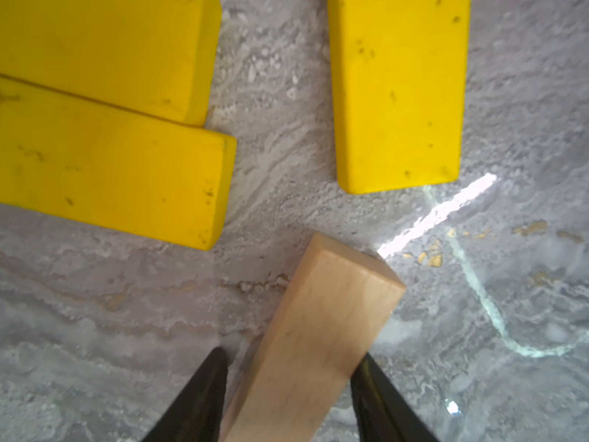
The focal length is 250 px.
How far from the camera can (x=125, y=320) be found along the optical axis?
0.298 feet

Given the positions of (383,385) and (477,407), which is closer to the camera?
(383,385)

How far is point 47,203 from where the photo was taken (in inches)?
2.49

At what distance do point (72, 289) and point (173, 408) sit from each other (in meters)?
0.057

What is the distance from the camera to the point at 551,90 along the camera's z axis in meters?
0.074

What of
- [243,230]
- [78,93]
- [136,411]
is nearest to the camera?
[78,93]

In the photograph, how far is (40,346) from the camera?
0.092 meters

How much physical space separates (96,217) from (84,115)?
0.024m

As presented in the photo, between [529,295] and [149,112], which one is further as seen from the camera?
[529,295]

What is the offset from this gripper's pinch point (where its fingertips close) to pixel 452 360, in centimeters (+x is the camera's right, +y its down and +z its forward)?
(6.5, 0.3, 0.5)

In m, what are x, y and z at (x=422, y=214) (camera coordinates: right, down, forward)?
(0.043, -0.002, 0.084)

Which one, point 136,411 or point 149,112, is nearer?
point 149,112

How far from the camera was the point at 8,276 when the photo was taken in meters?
0.084

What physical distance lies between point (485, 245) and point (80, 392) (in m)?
0.164

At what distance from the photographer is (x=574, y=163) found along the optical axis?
0.265 ft

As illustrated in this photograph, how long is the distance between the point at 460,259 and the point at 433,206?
0.072ft

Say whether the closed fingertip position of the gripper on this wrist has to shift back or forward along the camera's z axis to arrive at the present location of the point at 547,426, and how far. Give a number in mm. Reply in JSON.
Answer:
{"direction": "forward", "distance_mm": 18}

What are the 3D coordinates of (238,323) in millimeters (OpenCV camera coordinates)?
(-21, 36, 93)

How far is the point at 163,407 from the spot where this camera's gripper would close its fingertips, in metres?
0.058

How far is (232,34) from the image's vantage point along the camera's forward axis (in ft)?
0.219

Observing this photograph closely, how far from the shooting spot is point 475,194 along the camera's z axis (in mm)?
82

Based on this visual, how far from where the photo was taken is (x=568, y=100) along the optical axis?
75mm

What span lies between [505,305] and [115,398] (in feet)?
0.516

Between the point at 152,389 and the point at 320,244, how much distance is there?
0.298ft

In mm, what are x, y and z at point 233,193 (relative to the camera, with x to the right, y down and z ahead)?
(-20, -8, 79)

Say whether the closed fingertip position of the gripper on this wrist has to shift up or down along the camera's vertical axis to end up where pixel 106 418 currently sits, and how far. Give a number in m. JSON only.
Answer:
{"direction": "down", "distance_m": 0.029}

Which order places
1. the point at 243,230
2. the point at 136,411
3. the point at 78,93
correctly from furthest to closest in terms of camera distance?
1. the point at 136,411
2. the point at 243,230
3. the point at 78,93
